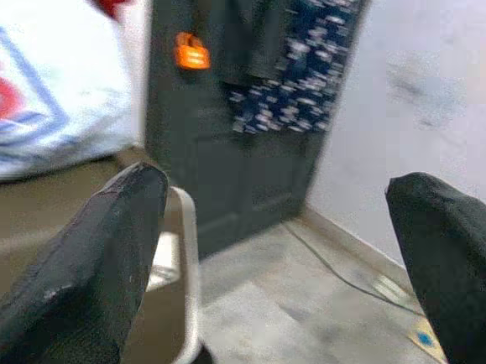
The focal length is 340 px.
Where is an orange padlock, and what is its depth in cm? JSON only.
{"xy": [190, 53], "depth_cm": 78.6}
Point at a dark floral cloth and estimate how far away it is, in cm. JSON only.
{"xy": [297, 101], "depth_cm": 105.8}
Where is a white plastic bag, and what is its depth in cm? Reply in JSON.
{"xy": [56, 85], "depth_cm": 33.2}
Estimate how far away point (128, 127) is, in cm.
40.0
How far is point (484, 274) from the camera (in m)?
0.063
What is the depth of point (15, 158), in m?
0.316
